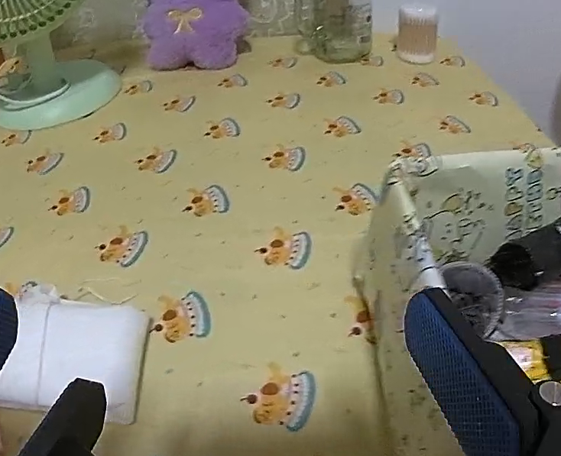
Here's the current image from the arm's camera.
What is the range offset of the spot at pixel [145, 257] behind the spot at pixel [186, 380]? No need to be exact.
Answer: 74 mm
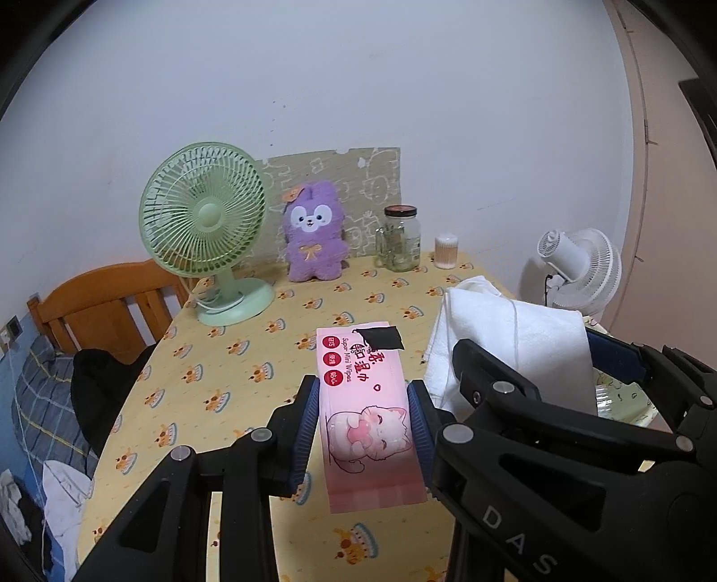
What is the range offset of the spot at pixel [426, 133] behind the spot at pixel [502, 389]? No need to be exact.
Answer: 488 mm
